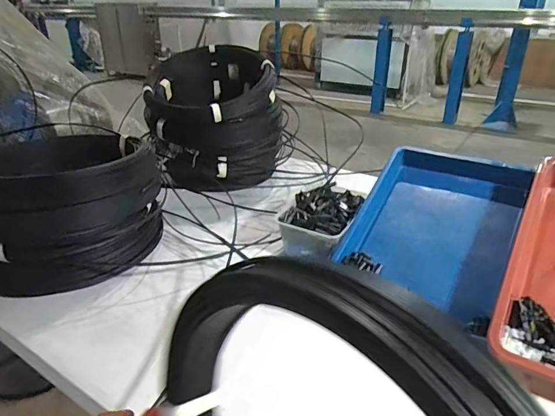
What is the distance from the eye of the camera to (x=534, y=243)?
1.960 feet

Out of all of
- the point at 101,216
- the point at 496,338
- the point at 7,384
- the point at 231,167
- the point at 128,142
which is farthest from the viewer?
the point at 7,384

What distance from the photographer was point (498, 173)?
28.21 inches

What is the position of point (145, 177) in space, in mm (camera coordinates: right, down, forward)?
(-209, -49, 657)

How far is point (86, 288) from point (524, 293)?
630mm

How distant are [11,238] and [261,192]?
0.488 meters

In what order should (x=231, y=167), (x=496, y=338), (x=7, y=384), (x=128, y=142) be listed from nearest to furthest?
(x=496, y=338) < (x=128, y=142) < (x=231, y=167) < (x=7, y=384)

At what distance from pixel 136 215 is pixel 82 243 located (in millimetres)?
91

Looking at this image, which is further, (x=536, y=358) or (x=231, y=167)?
(x=231, y=167)

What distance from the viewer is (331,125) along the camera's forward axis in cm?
290.1

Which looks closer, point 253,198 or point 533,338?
point 533,338

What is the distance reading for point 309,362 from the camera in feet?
1.692

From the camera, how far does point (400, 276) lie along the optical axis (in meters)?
0.618

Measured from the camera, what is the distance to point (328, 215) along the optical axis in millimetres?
690

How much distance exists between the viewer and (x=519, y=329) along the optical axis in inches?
20.29

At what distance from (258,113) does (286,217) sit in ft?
0.900

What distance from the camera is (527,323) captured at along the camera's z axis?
0.519 metres

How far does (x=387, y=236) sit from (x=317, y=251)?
12.0 centimetres

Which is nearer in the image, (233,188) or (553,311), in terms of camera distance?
(553,311)

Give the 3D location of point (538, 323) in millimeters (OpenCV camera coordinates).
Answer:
(327, 145, 519)

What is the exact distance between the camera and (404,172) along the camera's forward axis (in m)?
0.736

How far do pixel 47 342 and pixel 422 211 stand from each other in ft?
1.944

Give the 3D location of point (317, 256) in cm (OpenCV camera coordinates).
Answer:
(6.3, 7.6, 65.1)
